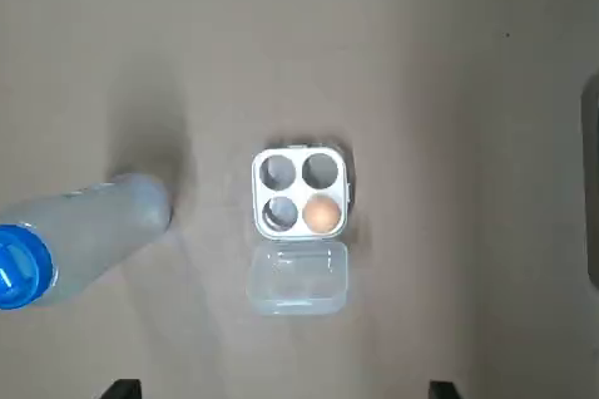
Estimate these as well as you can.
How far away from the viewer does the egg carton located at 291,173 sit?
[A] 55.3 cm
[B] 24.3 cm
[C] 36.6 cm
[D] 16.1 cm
[A]
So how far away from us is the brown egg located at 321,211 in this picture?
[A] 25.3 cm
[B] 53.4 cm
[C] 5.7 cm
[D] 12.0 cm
[B]
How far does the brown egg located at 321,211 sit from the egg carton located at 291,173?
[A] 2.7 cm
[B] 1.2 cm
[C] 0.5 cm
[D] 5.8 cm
[D]
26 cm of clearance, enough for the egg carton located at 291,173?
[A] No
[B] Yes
[B]
